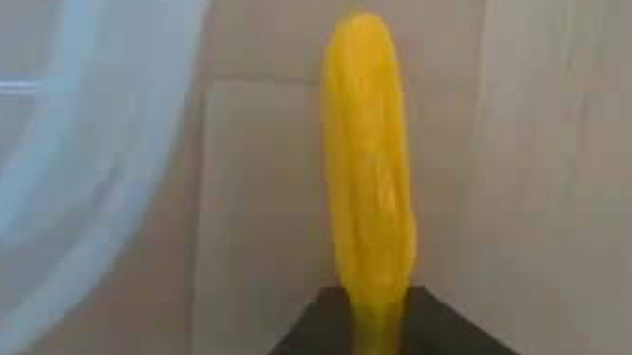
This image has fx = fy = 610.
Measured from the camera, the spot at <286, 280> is 11cm away.
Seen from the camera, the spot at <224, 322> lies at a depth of 11cm.
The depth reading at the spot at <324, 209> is 11cm.
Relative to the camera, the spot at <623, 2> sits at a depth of 11cm.
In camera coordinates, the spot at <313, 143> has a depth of 11cm.
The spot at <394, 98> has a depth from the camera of 11cm.
